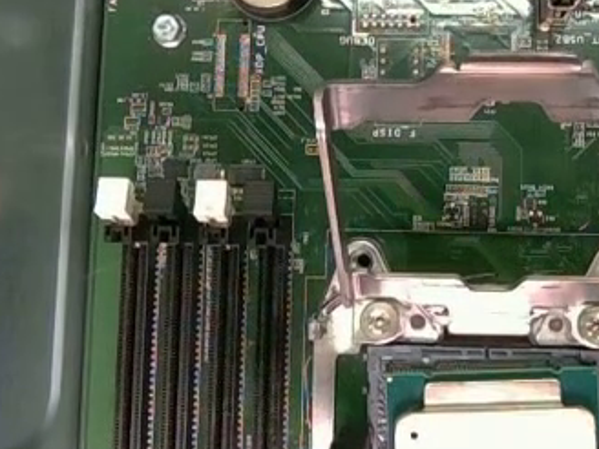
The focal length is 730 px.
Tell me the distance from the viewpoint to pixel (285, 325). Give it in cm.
16.3 centimetres

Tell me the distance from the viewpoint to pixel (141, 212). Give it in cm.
15.9 centimetres

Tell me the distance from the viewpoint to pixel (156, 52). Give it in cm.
17.2 centimetres

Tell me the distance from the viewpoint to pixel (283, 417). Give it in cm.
16.3 centimetres

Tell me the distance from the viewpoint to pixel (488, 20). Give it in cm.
15.7 centimetres

